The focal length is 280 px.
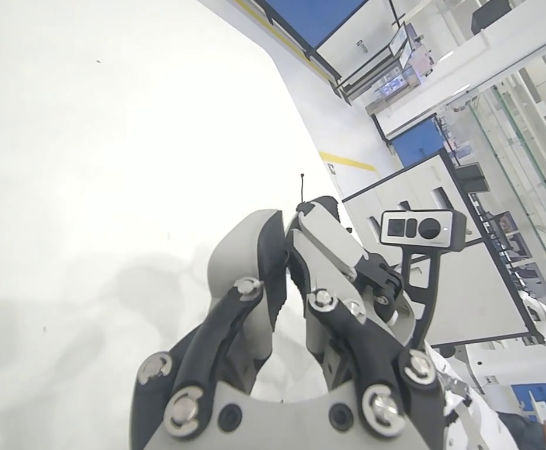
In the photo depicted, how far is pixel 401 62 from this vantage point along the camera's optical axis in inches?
127.19

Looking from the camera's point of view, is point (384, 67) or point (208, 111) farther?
point (384, 67)

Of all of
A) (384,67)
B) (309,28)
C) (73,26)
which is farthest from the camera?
(384,67)

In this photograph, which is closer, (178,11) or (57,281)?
(57,281)

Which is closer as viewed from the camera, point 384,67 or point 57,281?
point 57,281

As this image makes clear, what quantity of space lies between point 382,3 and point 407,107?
1.491m

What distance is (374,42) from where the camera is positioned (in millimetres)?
3074

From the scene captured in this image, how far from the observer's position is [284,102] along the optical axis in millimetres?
541

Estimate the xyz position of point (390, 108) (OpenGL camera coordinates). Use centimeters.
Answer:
(178.4, 174.8, -388.9)

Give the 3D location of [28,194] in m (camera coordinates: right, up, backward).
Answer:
(-0.155, 0.019, -0.174)

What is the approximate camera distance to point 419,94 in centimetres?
359.3

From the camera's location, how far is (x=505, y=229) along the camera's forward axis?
3749mm

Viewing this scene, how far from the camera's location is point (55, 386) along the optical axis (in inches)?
5.74

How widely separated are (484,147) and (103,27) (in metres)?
5.198

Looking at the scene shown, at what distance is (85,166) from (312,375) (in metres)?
0.295

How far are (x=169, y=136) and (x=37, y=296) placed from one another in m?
0.185

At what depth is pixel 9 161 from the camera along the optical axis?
0.174 meters

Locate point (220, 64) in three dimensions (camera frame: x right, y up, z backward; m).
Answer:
(-0.080, 0.248, -0.414)

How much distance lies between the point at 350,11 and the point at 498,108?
3.066 m

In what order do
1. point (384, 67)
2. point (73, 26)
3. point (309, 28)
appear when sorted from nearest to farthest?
point (73, 26), point (309, 28), point (384, 67)

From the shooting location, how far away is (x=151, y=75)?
0.298 m

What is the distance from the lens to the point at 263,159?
1.317 feet

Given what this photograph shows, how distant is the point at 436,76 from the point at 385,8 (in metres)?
1.310
